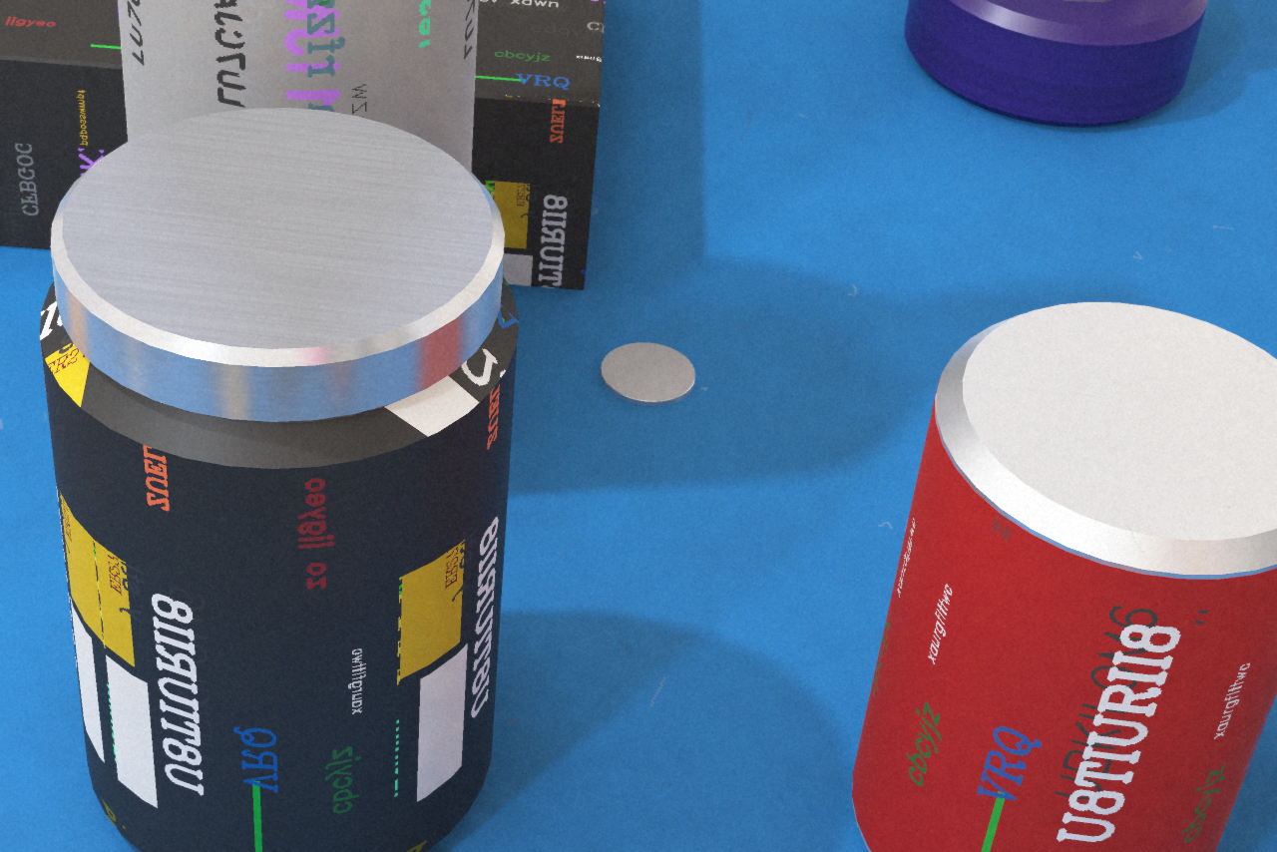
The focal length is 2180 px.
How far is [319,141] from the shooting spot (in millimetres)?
386

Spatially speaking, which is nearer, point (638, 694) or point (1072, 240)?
point (638, 694)

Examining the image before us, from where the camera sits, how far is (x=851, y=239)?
61.5cm

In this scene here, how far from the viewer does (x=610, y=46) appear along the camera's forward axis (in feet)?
2.257

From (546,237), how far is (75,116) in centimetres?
12.4

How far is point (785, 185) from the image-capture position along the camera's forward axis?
63.4 centimetres

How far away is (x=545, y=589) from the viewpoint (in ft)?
1.625

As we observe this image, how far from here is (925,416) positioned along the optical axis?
1.824ft

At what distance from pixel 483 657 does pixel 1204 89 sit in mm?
387

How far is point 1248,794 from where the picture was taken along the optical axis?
0.465 m

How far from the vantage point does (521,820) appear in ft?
1.452

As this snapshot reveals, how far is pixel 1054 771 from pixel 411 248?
0.147 metres

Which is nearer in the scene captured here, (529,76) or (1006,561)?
(1006,561)

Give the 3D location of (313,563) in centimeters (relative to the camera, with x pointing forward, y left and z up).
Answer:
(36.2, 5.4, -2.3)

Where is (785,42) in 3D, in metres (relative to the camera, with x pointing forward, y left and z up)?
(0.699, -0.047, 0.123)

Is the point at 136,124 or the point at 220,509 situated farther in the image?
the point at 136,124

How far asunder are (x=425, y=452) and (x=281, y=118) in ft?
0.241

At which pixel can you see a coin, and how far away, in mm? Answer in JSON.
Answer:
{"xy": [647, 374], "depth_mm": 556}
